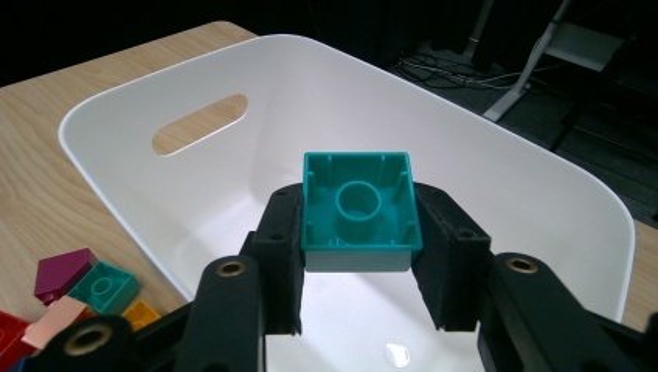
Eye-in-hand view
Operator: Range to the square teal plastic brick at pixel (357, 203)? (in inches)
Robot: 4.1
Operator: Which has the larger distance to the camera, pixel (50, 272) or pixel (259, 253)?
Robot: pixel (50, 272)
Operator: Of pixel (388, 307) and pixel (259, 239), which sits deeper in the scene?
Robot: pixel (388, 307)
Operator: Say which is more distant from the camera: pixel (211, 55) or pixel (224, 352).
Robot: pixel (211, 55)
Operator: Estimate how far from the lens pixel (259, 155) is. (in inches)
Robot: 12.6
